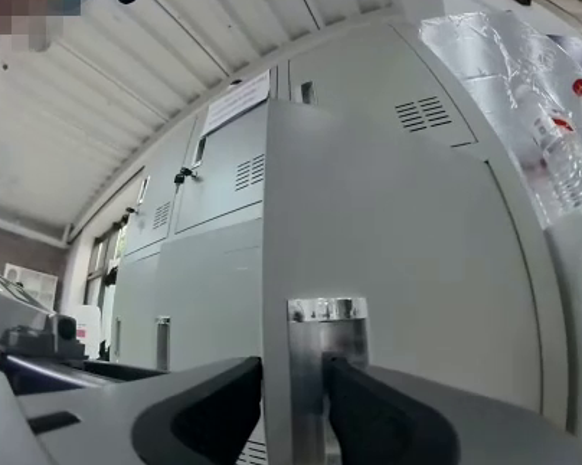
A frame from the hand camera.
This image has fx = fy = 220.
| pixel (311, 88) z-depth | 379 millimeters. |
| farther object (pixel (228, 385) | pixel (187, 77)) | Pixel (187, 77). |
| pixel (189, 95) or pixel (330, 364) farther away | Pixel (189, 95). |
| pixel (126, 259) camera distance | 540 millimeters. |
| pixel (163, 339) distance to camera | 357 millimeters. |
